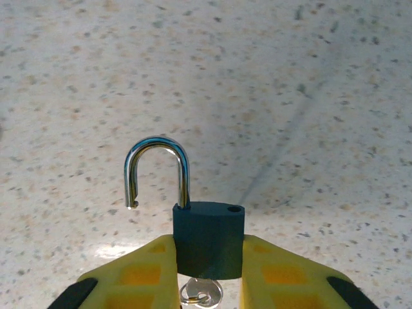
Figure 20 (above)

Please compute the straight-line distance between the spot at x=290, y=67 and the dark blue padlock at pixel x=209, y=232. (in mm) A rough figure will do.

79 mm

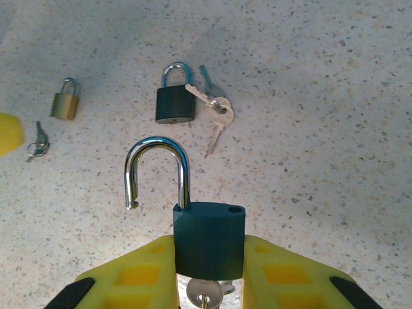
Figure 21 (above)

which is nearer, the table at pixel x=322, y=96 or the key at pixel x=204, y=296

It looks like the key is nearer.

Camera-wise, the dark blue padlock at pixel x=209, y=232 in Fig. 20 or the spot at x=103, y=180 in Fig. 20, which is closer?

It looks like the dark blue padlock at pixel x=209, y=232 in Fig. 20 is nearer.

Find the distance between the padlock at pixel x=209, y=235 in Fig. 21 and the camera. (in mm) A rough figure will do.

Roughly 83 mm.

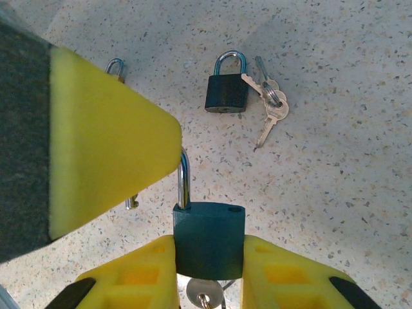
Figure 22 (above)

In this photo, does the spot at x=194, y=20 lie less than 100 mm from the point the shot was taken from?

no

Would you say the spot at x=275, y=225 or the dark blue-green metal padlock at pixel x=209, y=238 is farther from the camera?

Farther: the spot at x=275, y=225

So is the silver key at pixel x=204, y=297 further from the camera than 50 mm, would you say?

yes

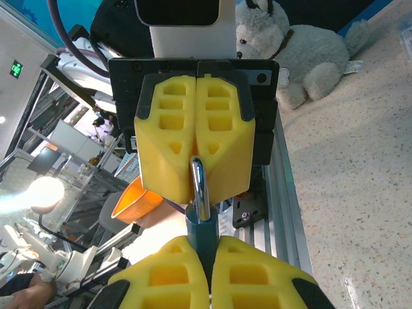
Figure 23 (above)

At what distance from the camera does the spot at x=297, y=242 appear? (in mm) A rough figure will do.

Around 326 mm.

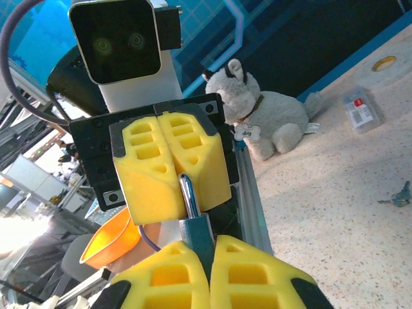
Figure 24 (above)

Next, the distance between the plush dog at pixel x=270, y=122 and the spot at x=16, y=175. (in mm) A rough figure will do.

Roughly 4793 mm.

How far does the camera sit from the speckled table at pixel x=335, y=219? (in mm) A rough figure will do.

357 mm, roughly.

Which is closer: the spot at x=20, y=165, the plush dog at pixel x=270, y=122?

The plush dog at pixel x=270, y=122 is the nearer one.

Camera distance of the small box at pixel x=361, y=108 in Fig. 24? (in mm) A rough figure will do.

441 mm from the camera.

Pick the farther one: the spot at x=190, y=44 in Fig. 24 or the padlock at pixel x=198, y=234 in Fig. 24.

The spot at x=190, y=44 in Fig. 24 is further away.

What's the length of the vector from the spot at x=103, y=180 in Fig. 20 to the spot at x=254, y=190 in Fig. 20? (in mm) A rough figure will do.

Around 77 mm.

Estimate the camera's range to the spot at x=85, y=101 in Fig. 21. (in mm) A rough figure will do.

Somewhere near 246 mm.

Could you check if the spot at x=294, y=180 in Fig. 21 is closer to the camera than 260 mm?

yes

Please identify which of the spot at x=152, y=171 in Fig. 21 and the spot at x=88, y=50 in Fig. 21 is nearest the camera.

I'd say the spot at x=152, y=171 in Fig. 21.

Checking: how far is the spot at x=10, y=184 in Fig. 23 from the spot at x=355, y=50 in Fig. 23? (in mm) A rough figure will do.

Roughly 3904 mm.

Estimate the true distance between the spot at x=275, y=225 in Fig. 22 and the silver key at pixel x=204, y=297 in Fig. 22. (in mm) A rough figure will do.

Approximately 94 mm.

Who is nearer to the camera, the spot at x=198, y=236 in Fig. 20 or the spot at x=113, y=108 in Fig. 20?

Pretty sure it's the spot at x=198, y=236 in Fig. 20.

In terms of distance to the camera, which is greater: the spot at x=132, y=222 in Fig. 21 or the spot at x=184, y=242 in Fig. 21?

That's the spot at x=132, y=222 in Fig. 21.

